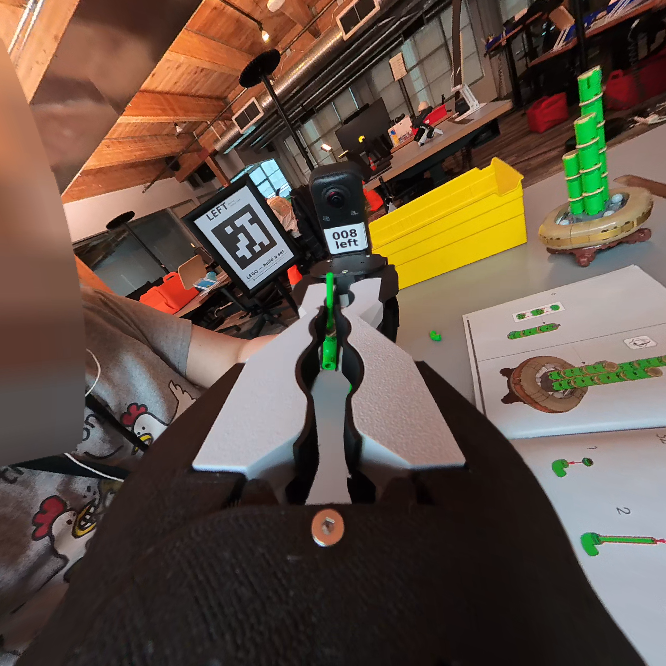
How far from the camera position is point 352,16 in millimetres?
4717

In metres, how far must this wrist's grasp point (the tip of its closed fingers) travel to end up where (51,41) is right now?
4.123

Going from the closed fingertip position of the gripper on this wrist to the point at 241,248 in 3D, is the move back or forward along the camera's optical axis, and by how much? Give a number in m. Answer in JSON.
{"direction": "forward", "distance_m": 0.767}

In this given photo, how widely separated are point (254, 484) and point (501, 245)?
1.707ft

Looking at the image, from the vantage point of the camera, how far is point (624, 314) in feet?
0.867

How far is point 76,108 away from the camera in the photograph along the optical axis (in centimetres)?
270.2

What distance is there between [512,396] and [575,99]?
5179mm

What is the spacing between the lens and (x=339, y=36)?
495.4 centimetres

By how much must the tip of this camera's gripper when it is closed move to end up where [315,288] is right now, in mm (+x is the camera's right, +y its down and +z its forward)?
(-13, -25, 86)

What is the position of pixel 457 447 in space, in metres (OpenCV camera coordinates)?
(0.030, 0.028, 0.068)

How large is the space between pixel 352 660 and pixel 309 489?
29.0 cm

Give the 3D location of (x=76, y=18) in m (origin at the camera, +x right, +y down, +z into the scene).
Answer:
(-2.089, -2.564, 2.276)

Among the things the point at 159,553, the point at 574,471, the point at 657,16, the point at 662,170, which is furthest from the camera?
the point at 657,16

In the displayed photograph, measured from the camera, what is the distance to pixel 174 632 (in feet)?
0.129

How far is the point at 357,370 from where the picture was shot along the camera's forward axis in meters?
0.096

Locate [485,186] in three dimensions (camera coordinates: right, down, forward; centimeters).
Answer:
(31.3, -29.9, 57.2)

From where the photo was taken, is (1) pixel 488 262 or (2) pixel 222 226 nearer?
(1) pixel 488 262

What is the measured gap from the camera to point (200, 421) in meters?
0.075

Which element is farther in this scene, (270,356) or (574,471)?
(574,471)

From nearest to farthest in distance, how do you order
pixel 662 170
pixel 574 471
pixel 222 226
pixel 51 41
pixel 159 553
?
pixel 159 553 < pixel 574 471 < pixel 662 170 < pixel 222 226 < pixel 51 41

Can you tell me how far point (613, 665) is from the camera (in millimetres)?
39

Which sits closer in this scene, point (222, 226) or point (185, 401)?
point (185, 401)

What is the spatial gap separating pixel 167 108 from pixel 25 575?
6.584 meters

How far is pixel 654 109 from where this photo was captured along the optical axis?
7.024 feet

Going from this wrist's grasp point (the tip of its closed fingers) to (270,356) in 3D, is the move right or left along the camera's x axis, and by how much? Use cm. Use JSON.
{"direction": "left", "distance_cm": 2.1}

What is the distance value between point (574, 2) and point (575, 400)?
3.351 m

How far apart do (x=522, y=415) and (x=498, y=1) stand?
26.469 feet
